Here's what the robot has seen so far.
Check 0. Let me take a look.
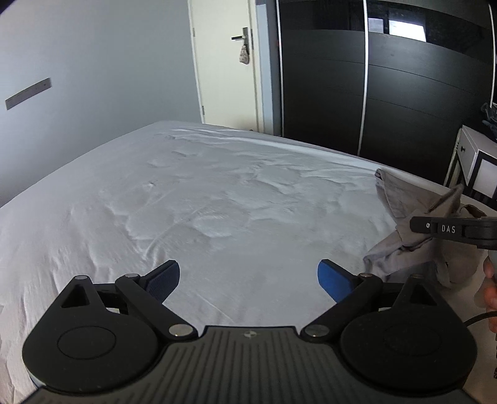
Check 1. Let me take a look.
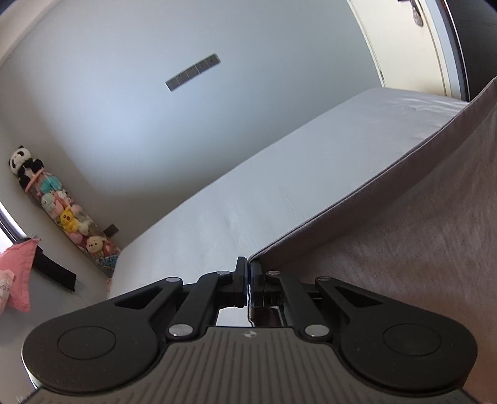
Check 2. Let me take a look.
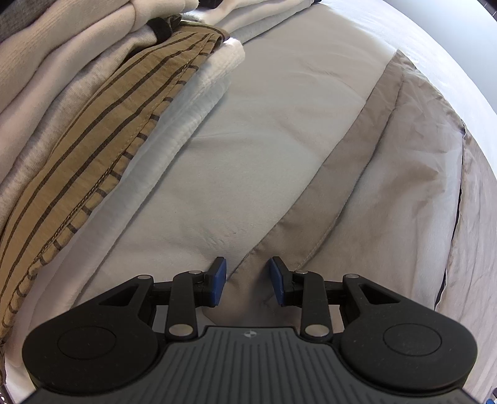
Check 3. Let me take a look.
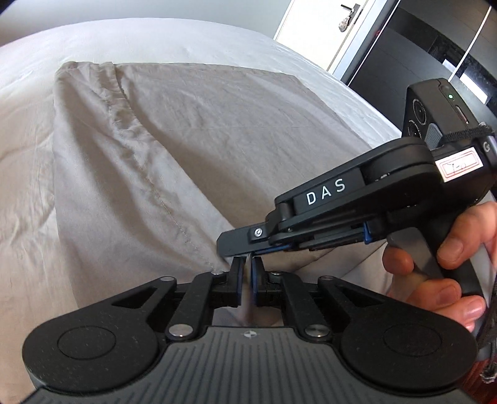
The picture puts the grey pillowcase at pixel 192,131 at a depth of 0.3 m.
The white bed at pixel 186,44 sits 0.6 m from the camera.
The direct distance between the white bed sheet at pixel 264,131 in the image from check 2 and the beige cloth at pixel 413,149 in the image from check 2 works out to 0.2 m.
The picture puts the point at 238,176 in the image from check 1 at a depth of 1.0 m.
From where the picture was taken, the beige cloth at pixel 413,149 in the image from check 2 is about 0.3 m away.
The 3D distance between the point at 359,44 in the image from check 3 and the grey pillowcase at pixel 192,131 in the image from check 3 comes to 2.0 m.
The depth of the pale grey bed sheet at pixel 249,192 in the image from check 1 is 0.9 m.
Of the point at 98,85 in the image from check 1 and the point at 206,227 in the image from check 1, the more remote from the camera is the point at 98,85 in the image from check 1.
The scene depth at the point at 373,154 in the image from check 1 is 0.7 m.
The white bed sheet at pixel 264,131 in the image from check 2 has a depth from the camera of 0.2 m.
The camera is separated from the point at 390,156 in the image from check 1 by 0.6 m.
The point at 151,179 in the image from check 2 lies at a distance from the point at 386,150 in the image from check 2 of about 0.3 m.
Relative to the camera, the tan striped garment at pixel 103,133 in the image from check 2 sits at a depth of 0.1 m.
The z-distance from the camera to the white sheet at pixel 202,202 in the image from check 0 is 0.6 m.
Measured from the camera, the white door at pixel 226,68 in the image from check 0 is 1.9 m away.
